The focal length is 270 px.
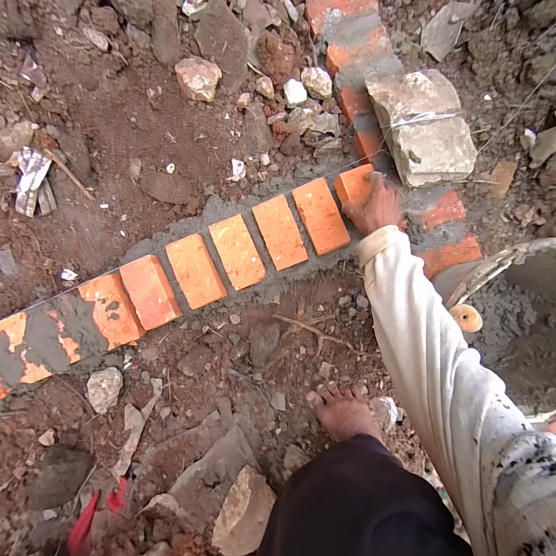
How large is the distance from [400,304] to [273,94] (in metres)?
0.502

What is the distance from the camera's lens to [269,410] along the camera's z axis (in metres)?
0.586

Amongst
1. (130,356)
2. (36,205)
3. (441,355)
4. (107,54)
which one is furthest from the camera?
(130,356)

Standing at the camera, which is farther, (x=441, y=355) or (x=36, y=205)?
(x=36, y=205)

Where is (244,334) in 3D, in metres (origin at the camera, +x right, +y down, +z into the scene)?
(-0.084, 0.141, 0.667)

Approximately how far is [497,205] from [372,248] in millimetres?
514

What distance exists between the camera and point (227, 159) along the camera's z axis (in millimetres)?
581

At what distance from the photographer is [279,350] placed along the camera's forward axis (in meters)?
0.627

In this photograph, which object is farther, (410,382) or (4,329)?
(4,329)

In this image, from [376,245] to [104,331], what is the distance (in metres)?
0.593

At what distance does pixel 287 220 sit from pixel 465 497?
50.6cm

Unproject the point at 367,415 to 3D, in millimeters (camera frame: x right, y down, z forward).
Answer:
(177, 272, 532)

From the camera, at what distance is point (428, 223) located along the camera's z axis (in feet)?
1.959

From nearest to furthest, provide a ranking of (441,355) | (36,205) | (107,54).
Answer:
(441,355) → (107,54) → (36,205)

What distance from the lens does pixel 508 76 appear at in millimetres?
620

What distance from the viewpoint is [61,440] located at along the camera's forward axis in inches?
26.27

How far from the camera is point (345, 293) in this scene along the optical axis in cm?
65.2

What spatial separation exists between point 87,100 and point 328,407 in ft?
2.404

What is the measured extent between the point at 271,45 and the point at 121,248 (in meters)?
0.543

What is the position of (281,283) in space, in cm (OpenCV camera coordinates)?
(1.0, 1.3, 66.4)

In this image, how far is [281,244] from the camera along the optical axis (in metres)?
0.594

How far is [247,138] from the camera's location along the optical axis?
57.5cm
